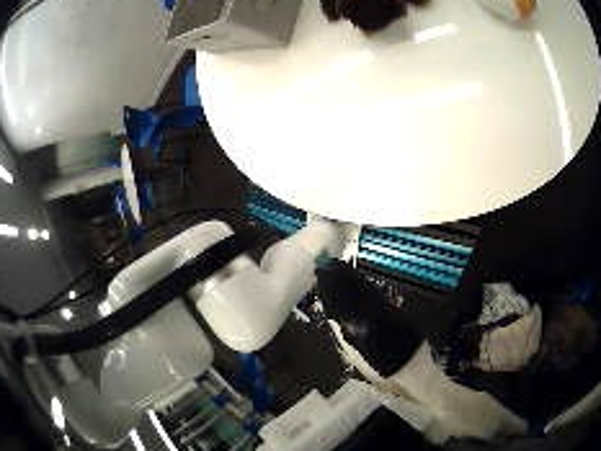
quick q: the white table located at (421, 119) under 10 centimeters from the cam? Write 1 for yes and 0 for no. 0
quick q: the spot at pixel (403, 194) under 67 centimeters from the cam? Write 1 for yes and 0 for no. 1
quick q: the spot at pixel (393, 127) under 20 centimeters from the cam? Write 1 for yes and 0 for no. 0
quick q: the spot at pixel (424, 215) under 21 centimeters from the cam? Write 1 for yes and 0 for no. 0
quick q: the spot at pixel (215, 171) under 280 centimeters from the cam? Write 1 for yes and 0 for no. 1
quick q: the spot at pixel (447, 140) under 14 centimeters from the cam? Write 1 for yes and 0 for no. 0
